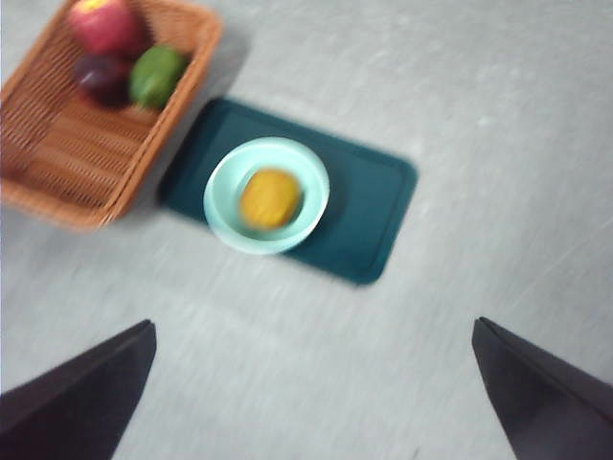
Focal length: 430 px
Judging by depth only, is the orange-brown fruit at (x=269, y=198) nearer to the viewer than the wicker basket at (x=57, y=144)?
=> Yep.
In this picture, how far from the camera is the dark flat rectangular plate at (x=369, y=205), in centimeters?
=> Approximately 48.3 centimeters.
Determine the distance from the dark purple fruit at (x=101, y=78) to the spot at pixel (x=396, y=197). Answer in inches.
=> Approximately 13.7 inches.
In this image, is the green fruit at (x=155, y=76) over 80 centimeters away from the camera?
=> Nope.
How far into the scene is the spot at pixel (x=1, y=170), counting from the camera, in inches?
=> Approximately 18.9 inches.
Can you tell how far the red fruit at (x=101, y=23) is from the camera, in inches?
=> Approximately 19.1 inches.
